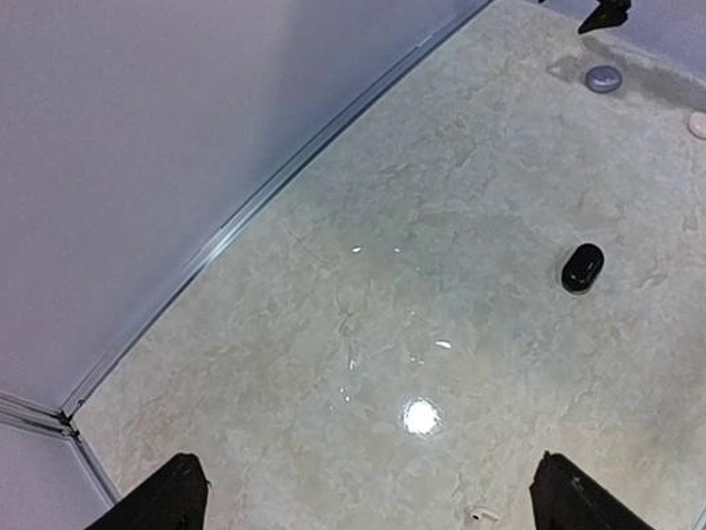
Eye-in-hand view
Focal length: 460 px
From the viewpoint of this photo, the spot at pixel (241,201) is 662 mm away.
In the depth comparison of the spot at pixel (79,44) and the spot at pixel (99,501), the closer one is the spot at pixel (79,44).
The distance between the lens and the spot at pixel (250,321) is 576 mm.
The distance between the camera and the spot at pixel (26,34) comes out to 311 mm.
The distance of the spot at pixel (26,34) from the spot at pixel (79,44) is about 60 mm.
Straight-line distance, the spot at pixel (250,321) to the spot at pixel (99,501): 344 mm.
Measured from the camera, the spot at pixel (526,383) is 472 mm away.
